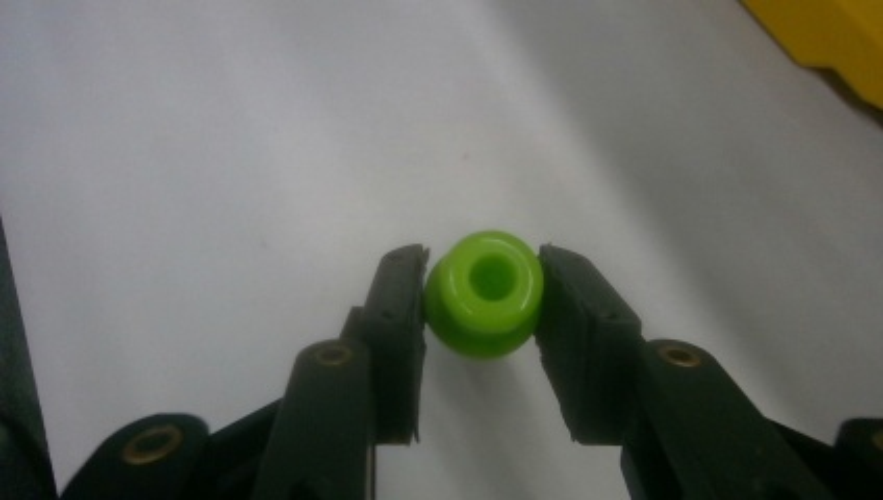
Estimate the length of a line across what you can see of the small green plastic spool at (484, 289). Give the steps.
Real span ≈ 2.4 cm
Endpoints: (484, 232), (484, 357)
Apparent span = 357 - 232 = 125 px
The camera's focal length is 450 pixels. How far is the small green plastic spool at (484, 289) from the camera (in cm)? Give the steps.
Distance from the camera = focal length × real span / apparent span = 450 × 2.4 / 125 = 8.6 cm
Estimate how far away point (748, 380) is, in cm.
13.1
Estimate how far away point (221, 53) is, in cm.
16.5
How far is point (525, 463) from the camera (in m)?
0.123
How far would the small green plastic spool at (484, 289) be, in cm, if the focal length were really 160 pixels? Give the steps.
Distance from the camera = focal length × real span / apparent span = 160 × 2.4 / 125 = 3.1 cm
